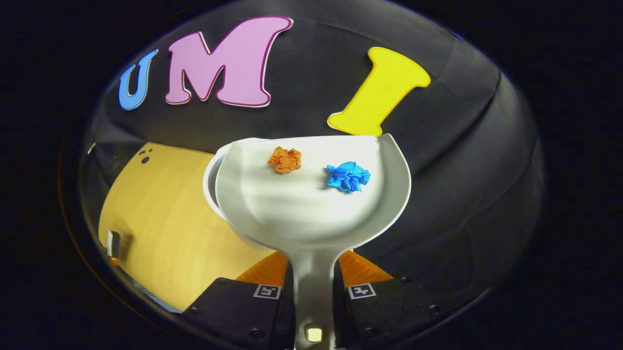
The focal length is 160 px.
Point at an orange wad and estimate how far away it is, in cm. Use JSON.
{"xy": [284, 159], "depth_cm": 17.0}
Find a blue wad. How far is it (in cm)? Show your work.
Location: (348, 176)
Opposite edges: (327, 176), (369, 178)
Size in the image = sqrt((369 - 327)^2 + (178 - 176)^2) = 42 px
True size ≈ 4.4 cm
Depth = focal length * true size / size in the image = 160 * 4.4 / 42 = 16.8 cm
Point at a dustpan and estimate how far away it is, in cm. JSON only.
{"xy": [311, 209], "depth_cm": 15.2}
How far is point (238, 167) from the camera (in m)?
0.169
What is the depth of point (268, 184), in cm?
16.6
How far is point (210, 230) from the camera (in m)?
0.292
